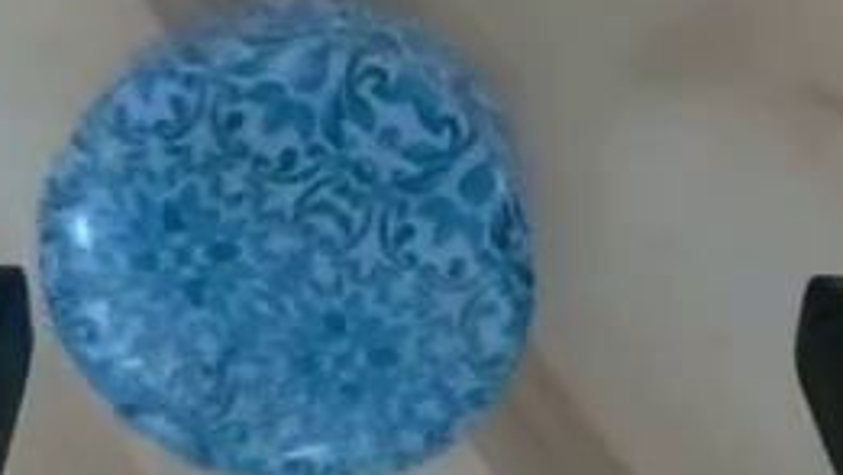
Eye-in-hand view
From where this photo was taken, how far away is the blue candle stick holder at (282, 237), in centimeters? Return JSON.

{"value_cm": 12.3}

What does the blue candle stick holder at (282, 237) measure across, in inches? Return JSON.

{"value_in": 2.3}

